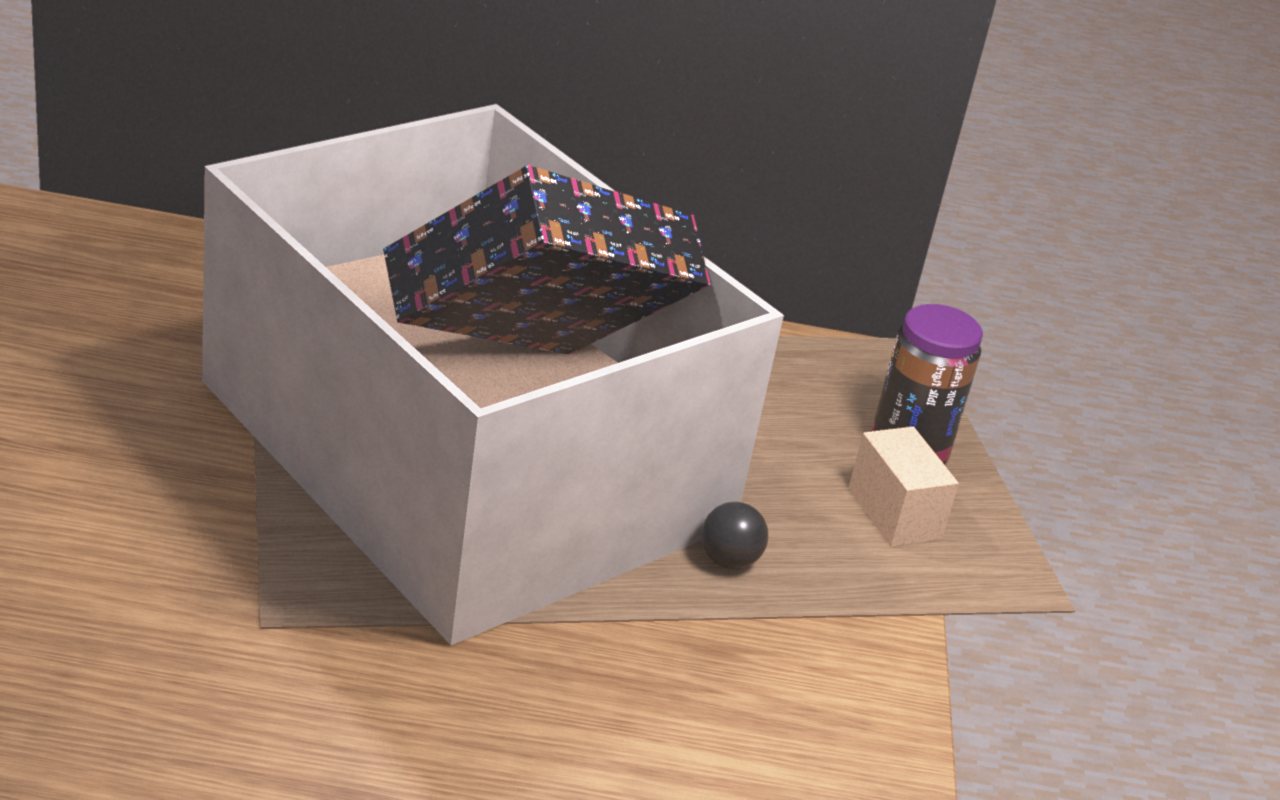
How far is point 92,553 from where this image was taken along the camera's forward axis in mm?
1447

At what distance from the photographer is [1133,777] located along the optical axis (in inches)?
94.51

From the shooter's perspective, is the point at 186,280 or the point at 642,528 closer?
the point at 642,528

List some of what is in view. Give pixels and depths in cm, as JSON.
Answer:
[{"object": "box", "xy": [544, 263], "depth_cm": 138.3}]

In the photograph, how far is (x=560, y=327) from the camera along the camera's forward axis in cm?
152.4

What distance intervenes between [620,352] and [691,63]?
0.461 meters

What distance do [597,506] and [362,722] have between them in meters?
0.251

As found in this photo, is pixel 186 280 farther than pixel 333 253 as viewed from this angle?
Yes

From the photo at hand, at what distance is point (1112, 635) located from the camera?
2.634 metres

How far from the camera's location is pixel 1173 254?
363.5cm

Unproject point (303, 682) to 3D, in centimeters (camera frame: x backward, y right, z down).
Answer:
(-136.6, -25.2, 21.1)

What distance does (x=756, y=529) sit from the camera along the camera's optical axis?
4.970 feet

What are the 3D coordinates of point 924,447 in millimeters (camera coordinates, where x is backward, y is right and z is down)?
(-1621, 253, 42)

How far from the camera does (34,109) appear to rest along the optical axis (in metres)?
3.436

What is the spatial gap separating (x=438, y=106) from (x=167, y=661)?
0.851 m

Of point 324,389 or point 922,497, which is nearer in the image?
point 324,389

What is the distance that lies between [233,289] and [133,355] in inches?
7.07

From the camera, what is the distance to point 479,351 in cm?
155.2
